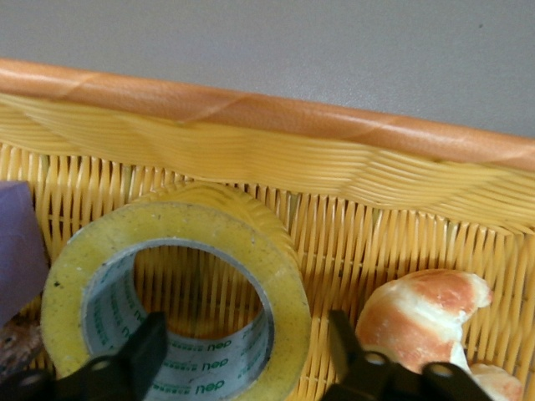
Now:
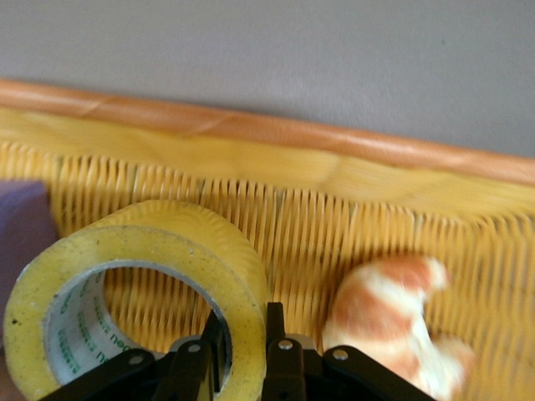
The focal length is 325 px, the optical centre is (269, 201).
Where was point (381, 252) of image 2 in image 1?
[409, 267]
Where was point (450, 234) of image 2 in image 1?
[490, 245]
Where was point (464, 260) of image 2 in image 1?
[505, 275]
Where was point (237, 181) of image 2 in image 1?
[246, 184]
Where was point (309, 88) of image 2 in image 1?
[328, 80]
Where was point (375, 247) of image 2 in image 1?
[402, 261]
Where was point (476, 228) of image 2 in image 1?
[521, 238]
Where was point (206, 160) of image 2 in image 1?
[212, 157]
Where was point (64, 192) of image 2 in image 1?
[51, 195]
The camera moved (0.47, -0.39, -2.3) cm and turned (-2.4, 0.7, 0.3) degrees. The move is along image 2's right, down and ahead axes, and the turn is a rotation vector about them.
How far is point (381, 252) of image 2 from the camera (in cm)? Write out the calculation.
Match in image 1: (409, 267)
Lens distortion: small
With the camera's turn undone = (409, 267) rotated by (2.4, -0.7, -0.3) degrees = (404, 252)
Disparity in x = 404 - 381 = 23 px
Pixels from centre = 404 - 269 = 135 px
Depth = (focal length × move right - pixels from centre × move ahead) / disparity = (325 × 0.47 - 135 × (-2.3)) / 23 = (152.75 - (-310.5)) / 23 = 463.25 / 23 = 20.1 cm
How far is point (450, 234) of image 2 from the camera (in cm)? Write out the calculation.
Match in image 1: (490, 245)
Lens distortion: small
With the camera's turn undone = (490, 245) rotated by (2.4, -0.7, -0.3) degrees = (483, 230)
Disparity in x = 483 - 450 = 33 px
Pixels from centre = 483 - 269 = 214 px
Depth = (focal length × move right - pixels from centre × move ahead) / disparity = (325 × 0.47 - 214 × (-2.3)) / 33 = (152.75 - (-492.2)) / 33 = 644.95 / 33 = 19.5 cm
